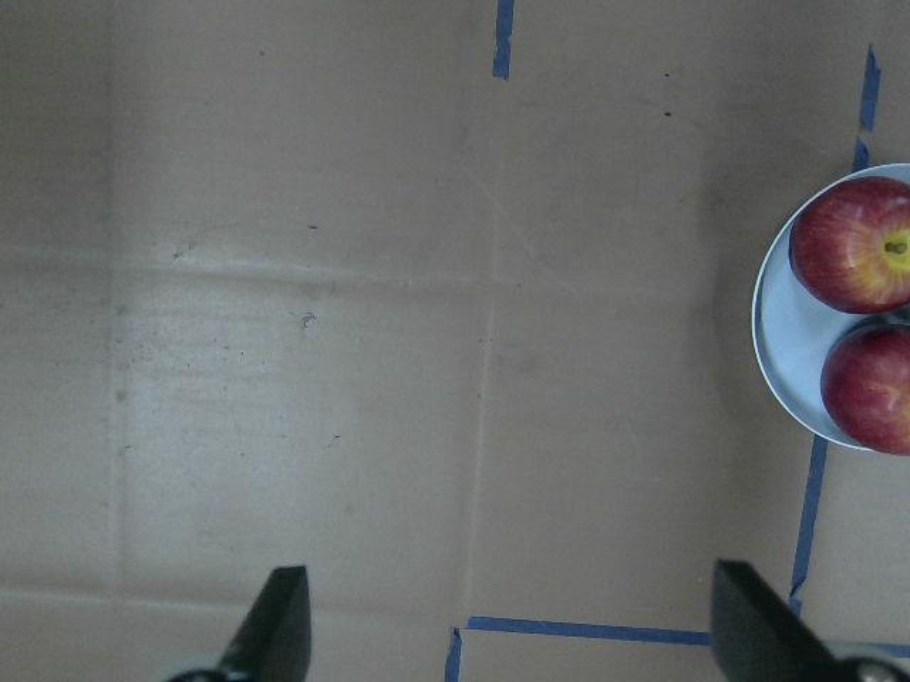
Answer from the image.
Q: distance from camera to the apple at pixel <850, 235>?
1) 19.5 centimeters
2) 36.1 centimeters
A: 2
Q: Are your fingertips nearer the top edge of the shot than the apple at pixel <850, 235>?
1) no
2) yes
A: 1
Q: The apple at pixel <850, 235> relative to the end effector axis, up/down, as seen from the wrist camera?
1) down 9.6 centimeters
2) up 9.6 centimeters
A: 2
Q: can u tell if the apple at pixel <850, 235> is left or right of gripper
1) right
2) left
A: 1
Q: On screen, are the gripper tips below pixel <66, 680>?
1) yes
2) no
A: 2
